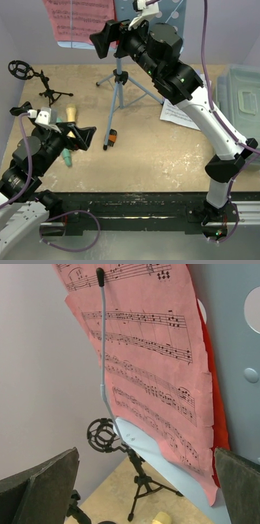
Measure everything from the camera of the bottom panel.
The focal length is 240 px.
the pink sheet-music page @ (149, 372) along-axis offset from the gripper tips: 8.1cm
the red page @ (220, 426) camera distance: 15.1cm
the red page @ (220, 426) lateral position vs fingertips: 4.8cm right
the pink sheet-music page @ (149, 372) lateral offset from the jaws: 0.3cm right
